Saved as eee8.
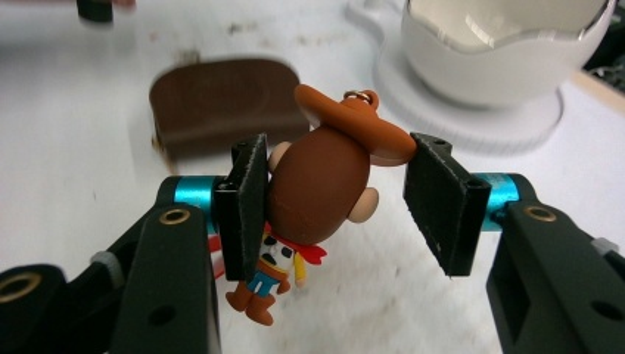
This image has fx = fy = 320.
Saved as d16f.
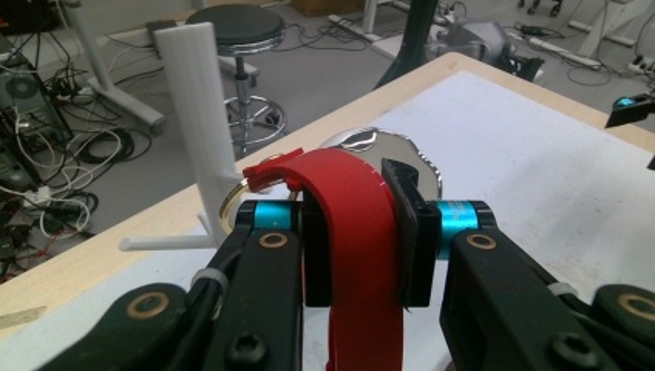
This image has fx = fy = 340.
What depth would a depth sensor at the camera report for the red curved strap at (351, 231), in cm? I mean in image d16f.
8.2 cm

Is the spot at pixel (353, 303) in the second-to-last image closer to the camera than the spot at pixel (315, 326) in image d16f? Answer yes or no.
yes

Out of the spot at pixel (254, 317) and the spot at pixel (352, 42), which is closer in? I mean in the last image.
the spot at pixel (254, 317)

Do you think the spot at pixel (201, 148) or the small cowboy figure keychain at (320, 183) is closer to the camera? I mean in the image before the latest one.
the small cowboy figure keychain at (320, 183)

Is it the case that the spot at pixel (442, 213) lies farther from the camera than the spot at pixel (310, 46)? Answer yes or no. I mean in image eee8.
no

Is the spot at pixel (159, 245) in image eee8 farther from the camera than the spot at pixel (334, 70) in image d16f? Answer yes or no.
no

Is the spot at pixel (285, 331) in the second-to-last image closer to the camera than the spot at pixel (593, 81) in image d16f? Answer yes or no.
yes

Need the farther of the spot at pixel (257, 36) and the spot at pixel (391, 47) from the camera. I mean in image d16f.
the spot at pixel (391, 47)

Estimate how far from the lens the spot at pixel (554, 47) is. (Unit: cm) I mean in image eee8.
19.0 cm

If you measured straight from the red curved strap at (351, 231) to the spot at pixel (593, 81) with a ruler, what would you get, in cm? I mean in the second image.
279.4 cm

